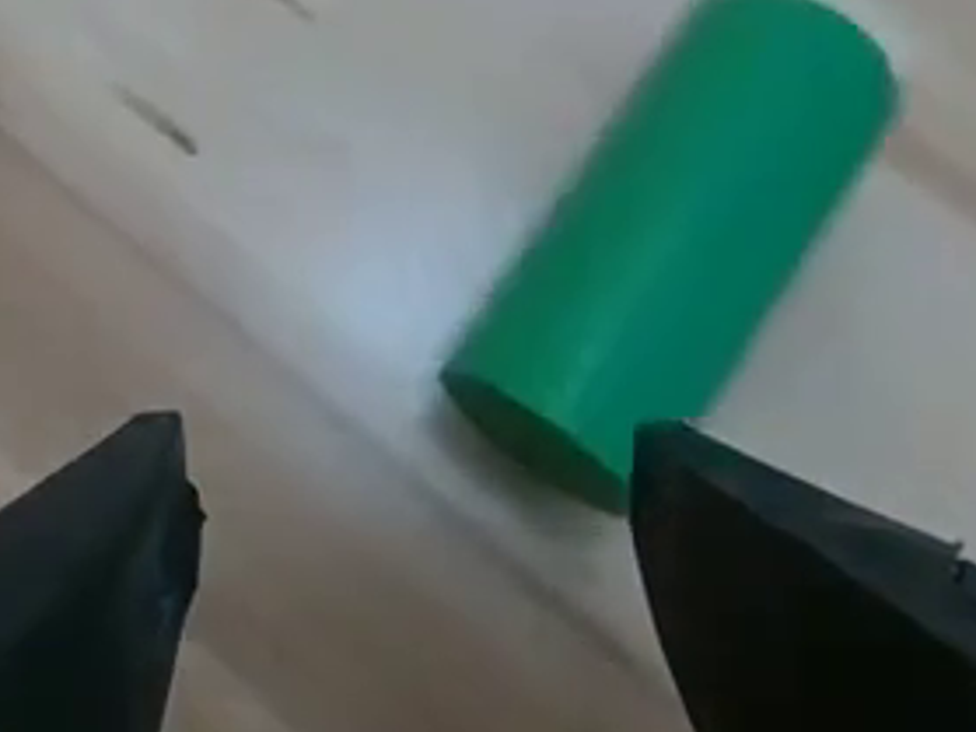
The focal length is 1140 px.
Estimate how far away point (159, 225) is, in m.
0.17
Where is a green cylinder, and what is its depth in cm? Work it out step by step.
Pixel: (620, 320)
Edges: (580, 172), (772, 301)
Apparent size = sqrt((772 - 580)**2 + (301 - 172)**2) = 231 px
Actual size ~ 2.8 cm
Depth = focal length * actual size / apparent size = 1140 * 2.8 / 231 = 13.8 cm
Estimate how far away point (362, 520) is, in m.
0.15
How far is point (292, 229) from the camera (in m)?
0.17
